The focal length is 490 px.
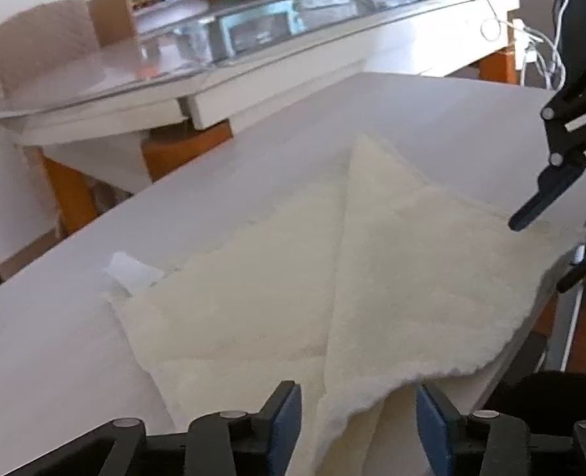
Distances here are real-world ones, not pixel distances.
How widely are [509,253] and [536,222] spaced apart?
0.137 ft

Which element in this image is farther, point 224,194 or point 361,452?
point 224,194

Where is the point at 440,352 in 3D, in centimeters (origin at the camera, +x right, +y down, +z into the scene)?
(7.1, 5.5, 22.4)

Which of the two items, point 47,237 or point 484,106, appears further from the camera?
point 47,237

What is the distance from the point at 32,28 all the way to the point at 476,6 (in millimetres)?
1448

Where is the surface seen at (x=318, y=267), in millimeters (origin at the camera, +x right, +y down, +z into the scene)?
(16, 19, 309)

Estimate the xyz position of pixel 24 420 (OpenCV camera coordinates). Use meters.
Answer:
(-0.166, 0.104, 0.247)

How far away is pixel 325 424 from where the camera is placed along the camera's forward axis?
19.4cm

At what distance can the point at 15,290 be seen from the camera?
0.38m

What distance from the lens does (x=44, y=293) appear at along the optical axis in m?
0.36

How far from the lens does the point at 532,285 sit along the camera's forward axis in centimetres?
24.9

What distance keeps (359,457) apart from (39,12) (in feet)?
5.96

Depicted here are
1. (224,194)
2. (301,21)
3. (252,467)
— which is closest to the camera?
(252,467)

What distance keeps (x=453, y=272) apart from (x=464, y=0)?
0.75 meters

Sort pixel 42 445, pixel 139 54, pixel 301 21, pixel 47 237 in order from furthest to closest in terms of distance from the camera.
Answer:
pixel 47 237
pixel 139 54
pixel 301 21
pixel 42 445

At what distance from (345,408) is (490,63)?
45.59 inches

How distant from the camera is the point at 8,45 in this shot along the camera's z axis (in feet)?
4.55

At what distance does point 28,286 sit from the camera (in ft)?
1.25

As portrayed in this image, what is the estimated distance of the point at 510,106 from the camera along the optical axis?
1.601 ft

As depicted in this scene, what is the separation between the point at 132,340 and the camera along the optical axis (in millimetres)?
289

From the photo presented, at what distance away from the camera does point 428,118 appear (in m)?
0.49

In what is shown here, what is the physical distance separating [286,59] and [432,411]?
52.9 cm

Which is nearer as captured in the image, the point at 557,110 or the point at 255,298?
the point at 557,110
